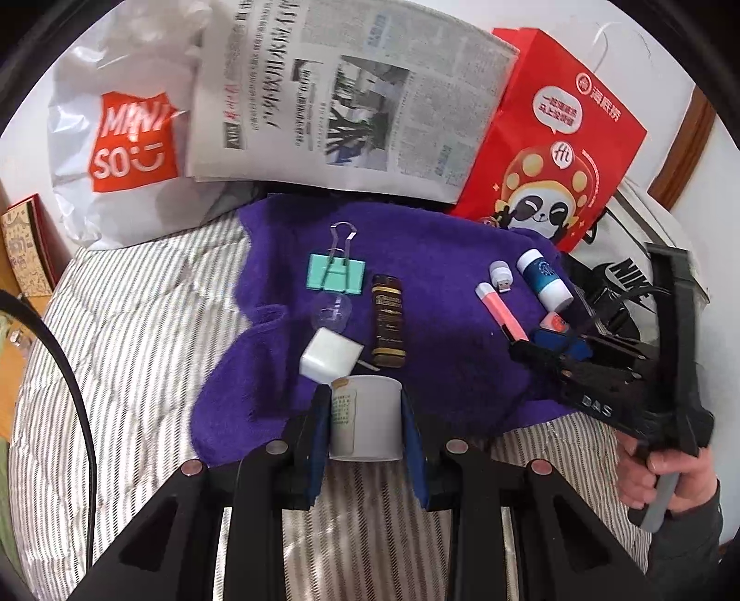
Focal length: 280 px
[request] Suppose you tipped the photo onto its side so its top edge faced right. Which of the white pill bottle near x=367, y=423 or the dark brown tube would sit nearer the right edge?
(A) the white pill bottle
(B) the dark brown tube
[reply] B
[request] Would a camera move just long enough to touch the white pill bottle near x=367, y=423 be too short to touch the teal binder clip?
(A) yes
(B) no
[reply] A
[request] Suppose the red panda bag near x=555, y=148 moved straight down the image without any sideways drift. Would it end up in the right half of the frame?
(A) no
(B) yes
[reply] B
